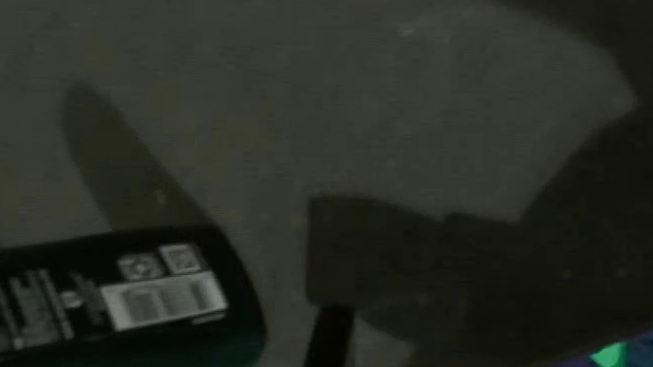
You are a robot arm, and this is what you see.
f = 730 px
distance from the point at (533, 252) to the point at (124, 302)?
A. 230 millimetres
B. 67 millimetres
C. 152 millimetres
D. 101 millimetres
D
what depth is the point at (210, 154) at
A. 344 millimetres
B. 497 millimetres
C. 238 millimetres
C
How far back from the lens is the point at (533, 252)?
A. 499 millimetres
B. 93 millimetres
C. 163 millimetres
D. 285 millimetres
C
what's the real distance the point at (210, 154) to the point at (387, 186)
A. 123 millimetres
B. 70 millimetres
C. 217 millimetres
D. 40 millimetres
B
